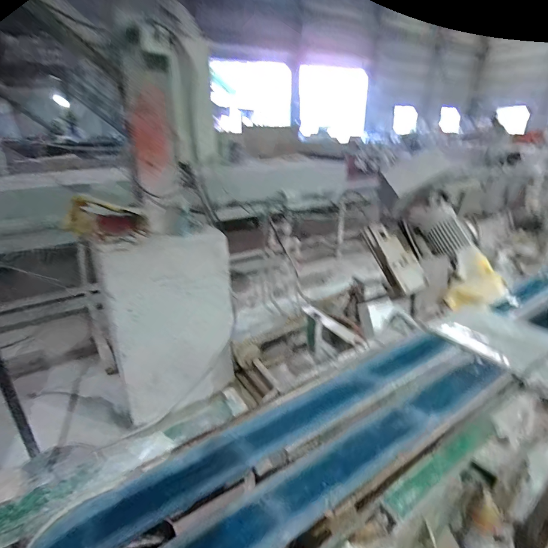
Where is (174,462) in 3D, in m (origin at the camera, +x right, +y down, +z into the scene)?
(-0.203, 0.385, 0.702)

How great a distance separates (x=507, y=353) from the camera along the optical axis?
100.1 cm

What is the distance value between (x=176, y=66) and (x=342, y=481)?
1.41 meters

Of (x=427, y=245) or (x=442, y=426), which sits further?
(x=427, y=245)

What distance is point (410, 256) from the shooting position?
1.38m

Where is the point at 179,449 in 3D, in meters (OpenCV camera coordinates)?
(-0.199, 0.370, 0.722)

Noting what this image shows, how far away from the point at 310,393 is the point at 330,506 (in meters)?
0.27

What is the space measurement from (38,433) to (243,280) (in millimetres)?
1396

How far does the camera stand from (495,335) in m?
1.08

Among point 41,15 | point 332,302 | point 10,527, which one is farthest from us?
point 332,302

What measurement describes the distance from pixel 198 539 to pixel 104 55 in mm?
1642

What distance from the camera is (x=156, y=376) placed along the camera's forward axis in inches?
58.06

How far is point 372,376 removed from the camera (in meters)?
0.93

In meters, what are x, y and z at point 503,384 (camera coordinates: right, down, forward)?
(0.608, 0.291, 0.879)

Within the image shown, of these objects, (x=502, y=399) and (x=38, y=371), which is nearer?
(x=502, y=399)

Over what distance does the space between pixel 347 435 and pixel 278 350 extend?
3.937ft

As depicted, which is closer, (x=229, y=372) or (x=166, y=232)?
(x=166, y=232)

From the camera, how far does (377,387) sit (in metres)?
0.90

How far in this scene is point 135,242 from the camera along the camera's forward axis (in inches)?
50.76

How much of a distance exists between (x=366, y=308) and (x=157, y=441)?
82.7 cm

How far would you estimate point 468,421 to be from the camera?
30.63 inches

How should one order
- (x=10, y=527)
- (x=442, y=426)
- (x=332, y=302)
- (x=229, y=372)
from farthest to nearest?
(x=332, y=302), (x=229, y=372), (x=442, y=426), (x=10, y=527)

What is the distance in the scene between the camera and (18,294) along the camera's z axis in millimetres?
1731
